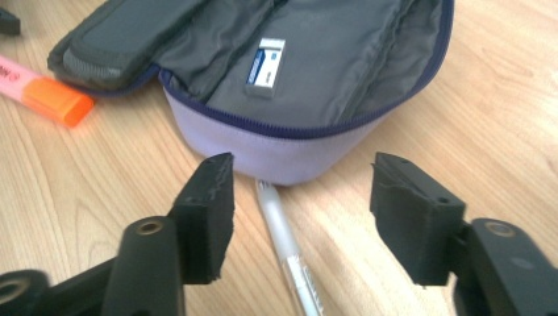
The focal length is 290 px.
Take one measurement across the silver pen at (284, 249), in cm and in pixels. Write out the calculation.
Physical size ≈ 1.3 cm
Endpoints: (275, 253), (297, 245)
Size in the image = √((297 − 275)² + (253 − 245)²) = 23 px
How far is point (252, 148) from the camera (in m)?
0.14
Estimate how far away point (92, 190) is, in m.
0.17
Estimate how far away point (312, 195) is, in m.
0.17
